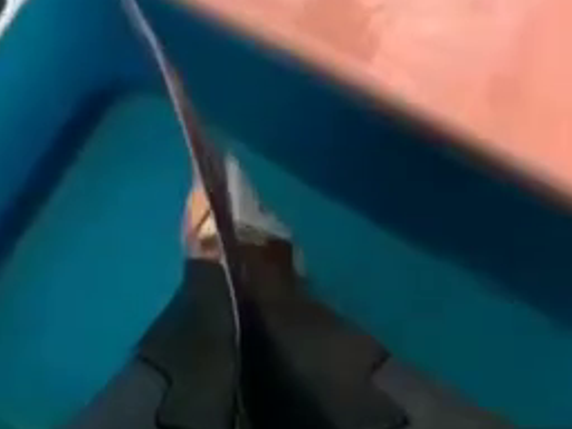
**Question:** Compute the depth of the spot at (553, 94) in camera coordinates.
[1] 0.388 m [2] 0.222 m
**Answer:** 2

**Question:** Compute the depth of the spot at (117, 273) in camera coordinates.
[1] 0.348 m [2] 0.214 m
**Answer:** 2

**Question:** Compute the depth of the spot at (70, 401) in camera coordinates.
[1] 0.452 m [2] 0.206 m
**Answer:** 2

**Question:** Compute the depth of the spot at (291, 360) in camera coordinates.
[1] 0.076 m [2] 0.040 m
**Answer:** 1

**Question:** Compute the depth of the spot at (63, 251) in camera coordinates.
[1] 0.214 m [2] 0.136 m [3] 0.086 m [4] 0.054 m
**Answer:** 1

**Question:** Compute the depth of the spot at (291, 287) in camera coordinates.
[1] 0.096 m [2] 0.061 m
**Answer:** 1

